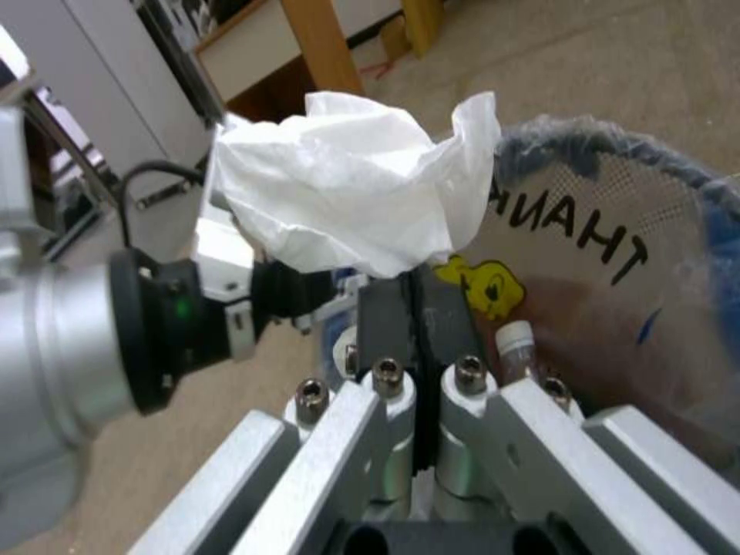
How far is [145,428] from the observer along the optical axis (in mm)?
970

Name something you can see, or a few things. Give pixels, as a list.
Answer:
- tissue (347, 200)
- bottle cap (515, 338)

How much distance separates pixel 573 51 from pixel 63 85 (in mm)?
2282

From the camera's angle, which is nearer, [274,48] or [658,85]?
[658,85]

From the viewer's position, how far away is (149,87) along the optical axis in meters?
1.915

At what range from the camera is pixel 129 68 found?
1.831 metres

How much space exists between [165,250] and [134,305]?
5.460ft

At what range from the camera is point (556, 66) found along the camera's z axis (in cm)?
100.9

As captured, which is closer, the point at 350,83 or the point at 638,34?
the point at 638,34

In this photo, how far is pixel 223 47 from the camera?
1248 millimetres

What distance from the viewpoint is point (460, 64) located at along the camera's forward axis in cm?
132.5

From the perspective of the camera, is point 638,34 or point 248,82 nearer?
point 638,34

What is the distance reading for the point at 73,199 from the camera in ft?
8.183

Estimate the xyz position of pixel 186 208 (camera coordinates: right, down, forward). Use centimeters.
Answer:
(-94.4, -25.6, 190.6)

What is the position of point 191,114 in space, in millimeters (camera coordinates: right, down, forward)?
(-1015, -681, 2109)

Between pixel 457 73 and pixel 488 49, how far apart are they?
0.121 meters

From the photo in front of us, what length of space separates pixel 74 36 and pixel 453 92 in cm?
173.4

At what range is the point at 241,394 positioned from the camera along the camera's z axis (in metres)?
0.858
